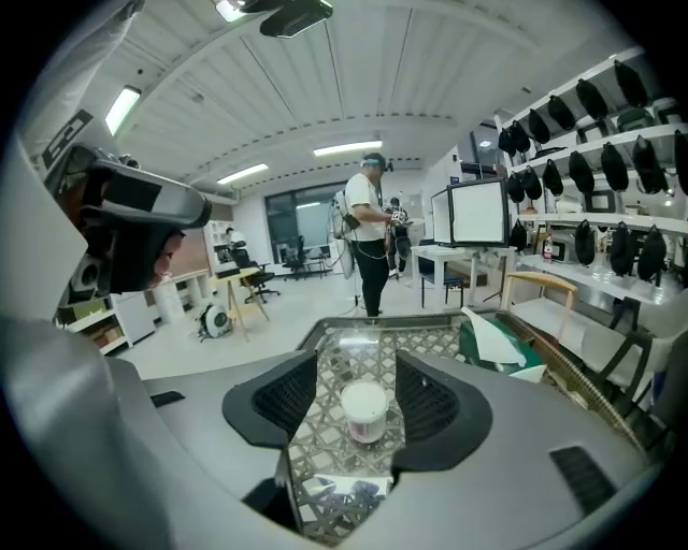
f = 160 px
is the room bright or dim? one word Bright
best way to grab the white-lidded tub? Grip gently around its sides, keep upright
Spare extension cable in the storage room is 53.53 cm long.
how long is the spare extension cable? 53.53 cm
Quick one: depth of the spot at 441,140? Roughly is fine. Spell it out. Two hundred fifty centimetres.
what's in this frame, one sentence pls A fisheye view of a gripper's dark jaws around a small white-lidded tub on a patterned table, with a bright workshop, standing people and shelves of hanging black items behind.
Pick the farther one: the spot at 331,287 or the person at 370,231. The spot at 331,287.
